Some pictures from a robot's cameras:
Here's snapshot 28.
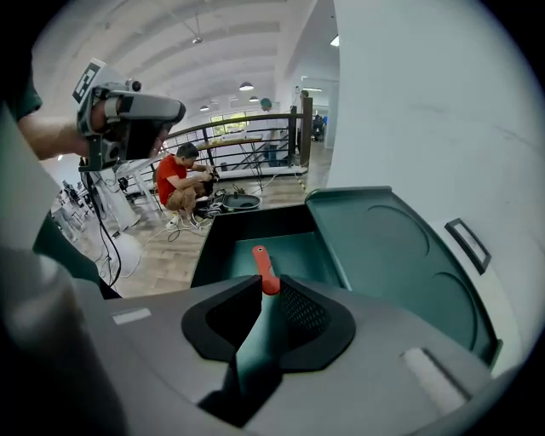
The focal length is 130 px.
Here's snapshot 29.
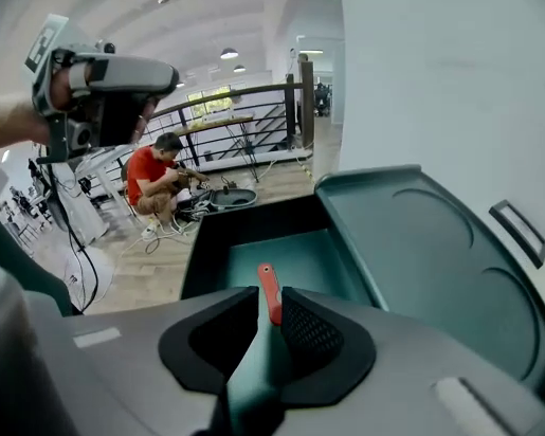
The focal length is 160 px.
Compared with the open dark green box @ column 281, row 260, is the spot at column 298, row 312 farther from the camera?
No.
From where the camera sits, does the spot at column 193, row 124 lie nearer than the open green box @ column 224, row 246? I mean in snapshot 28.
No.
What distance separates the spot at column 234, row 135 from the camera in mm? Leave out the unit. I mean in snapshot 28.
1422
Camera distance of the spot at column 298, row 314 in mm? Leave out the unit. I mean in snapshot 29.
91
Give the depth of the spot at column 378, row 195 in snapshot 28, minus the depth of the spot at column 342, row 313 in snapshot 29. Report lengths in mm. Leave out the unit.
81
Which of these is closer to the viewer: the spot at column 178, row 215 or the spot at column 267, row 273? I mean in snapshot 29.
spot at column 267, row 273
